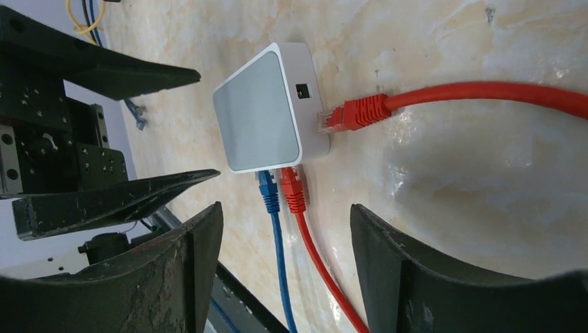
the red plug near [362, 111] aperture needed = 0.015m.
